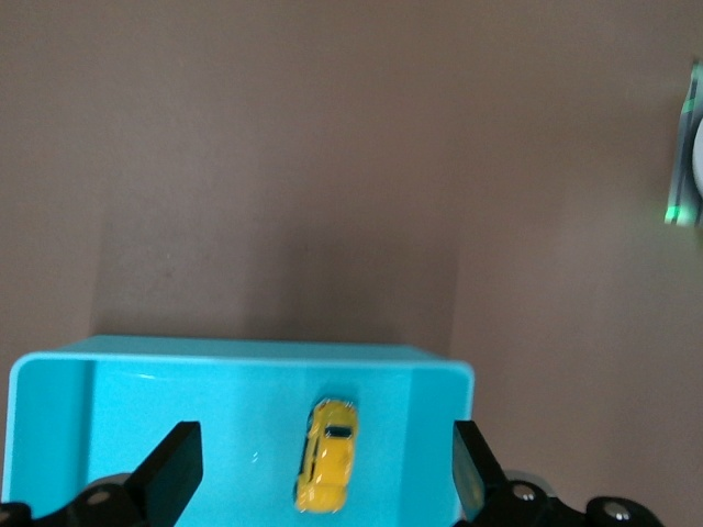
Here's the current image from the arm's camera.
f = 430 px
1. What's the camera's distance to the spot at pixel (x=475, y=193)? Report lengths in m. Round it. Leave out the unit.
0.45
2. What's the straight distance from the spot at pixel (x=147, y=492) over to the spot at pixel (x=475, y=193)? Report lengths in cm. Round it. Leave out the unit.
40
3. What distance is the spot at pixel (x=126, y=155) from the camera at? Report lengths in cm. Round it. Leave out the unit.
36
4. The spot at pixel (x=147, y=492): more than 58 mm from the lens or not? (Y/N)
Y
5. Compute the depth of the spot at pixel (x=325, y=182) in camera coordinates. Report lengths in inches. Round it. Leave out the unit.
16
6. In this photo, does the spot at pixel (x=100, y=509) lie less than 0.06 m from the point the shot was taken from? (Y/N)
N
